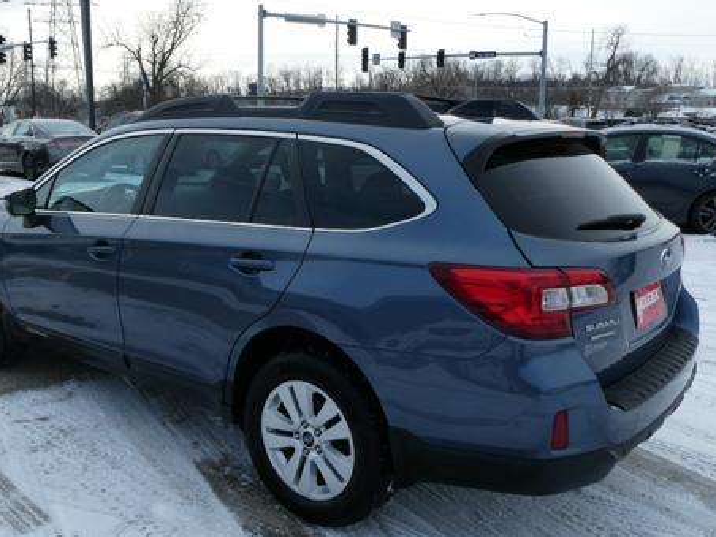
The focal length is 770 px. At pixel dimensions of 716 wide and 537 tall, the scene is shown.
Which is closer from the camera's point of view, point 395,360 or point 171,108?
point 395,360

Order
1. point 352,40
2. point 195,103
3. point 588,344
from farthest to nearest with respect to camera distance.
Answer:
point 352,40 > point 195,103 > point 588,344

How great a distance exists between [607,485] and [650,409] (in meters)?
0.91

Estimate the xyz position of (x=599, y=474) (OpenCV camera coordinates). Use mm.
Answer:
(859, 735, 2838)

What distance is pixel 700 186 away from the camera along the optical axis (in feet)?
38.1

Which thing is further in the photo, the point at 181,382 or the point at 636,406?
the point at 181,382

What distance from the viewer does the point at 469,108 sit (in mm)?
3643

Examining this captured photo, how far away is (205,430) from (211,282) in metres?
1.14

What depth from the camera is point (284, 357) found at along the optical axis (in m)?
3.22

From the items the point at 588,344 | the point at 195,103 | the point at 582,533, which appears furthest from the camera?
the point at 195,103

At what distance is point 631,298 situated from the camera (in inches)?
121

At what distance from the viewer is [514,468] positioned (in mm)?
2754

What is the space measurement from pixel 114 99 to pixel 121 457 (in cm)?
7652

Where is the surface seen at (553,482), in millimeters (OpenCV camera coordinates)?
(678, 744, 2755)

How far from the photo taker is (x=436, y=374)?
2.80m

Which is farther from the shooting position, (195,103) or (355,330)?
(195,103)

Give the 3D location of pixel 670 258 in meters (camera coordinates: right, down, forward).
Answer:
(1.35, -0.04, 3.47)

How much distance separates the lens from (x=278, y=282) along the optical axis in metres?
3.19

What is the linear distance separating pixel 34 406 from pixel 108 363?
72cm

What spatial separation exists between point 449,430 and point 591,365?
1.80 feet

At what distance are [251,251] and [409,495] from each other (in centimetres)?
136

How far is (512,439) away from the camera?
273cm

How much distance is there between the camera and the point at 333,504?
3178 millimetres
